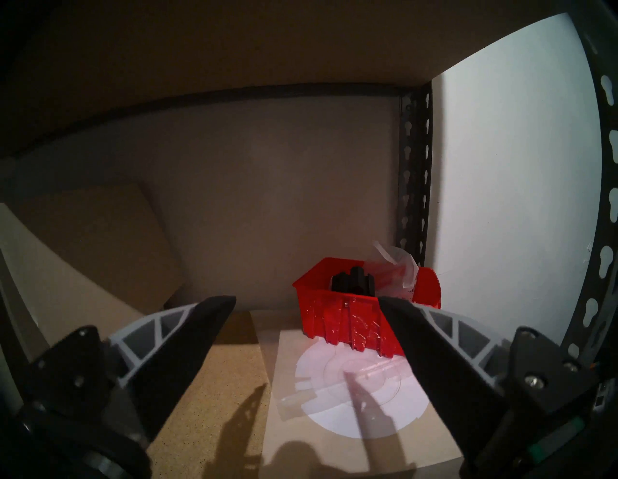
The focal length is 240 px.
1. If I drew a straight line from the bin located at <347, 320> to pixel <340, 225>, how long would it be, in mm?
about 187 mm
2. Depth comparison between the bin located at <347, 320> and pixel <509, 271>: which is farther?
pixel <509, 271>
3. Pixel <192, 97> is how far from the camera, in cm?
about 32.2 cm
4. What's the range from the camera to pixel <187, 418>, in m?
about 0.220 m
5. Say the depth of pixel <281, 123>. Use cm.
about 34.7 cm
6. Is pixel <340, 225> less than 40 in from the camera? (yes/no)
yes
